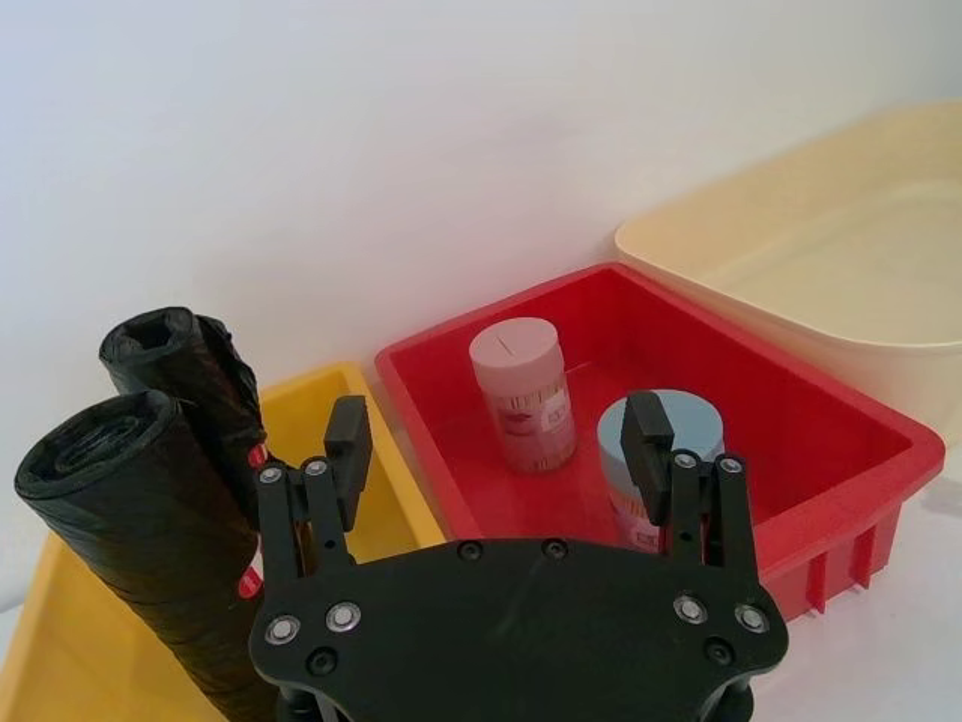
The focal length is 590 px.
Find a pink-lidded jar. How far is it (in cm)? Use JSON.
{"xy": [522, 394], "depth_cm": 32.1}
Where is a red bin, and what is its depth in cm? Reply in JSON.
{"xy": [842, 513], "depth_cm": 20.8}
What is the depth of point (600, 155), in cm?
44.2
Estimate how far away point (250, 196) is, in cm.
34.0
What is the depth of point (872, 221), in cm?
54.4
